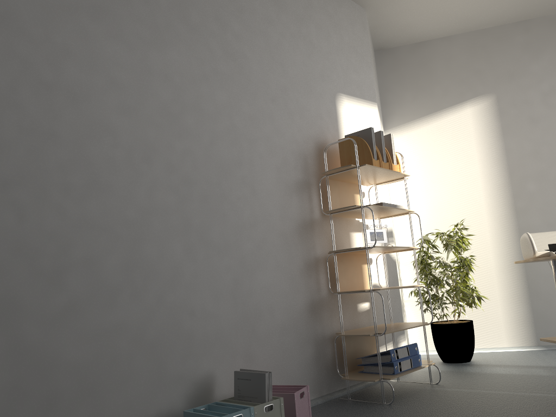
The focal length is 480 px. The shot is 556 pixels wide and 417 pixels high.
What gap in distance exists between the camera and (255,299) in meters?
2.62

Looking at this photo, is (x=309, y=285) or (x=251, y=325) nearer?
(x=251, y=325)

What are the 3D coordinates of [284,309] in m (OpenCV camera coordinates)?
(0.04, 0.58, 2.77)

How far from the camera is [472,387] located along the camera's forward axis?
2.90m

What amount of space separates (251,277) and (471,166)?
2.79m

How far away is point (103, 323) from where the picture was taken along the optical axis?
1.98 m

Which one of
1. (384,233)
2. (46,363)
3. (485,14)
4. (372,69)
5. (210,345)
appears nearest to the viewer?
(46,363)

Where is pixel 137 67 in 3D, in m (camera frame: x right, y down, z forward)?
(-0.68, -0.68, 2.32)

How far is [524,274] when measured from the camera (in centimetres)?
423

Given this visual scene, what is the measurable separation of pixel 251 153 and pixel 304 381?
136 centimetres

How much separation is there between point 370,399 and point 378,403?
0.12m

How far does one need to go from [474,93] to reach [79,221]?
3898mm

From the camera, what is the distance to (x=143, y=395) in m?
2.05

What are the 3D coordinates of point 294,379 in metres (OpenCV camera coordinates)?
(0.09, 0.97, 2.73)

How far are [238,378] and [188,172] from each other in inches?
40.4

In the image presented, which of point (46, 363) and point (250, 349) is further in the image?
point (250, 349)

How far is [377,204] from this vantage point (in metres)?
3.09

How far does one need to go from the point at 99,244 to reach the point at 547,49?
14.3ft

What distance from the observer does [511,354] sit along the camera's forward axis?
3.96 metres

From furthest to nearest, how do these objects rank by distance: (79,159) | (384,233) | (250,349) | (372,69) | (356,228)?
1. (372,69)
2. (356,228)
3. (384,233)
4. (250,349)
5. (79,159)

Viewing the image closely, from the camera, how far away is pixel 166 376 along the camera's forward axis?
84.6 inches

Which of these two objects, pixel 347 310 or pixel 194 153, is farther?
pixel 347 310

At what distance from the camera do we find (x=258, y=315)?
8.59 feet
